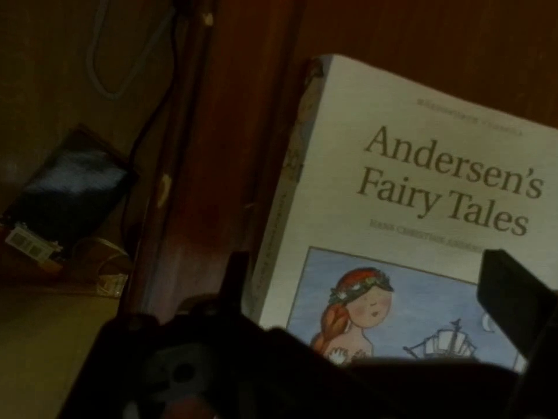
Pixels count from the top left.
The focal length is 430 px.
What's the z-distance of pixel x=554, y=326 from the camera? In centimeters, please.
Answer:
Roughly 9.8 centimeters
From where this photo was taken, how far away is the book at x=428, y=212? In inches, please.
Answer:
Roughly 7.0 inches
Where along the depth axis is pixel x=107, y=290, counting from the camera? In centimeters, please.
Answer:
Roughly 66.1 centimeters
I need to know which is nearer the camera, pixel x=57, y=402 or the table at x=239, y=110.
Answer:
The table at x=239, y=110
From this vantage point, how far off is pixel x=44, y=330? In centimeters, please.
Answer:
Roughly 53.6 centimeters
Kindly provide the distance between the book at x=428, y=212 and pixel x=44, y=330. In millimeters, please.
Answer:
Roughly 525 millimeters
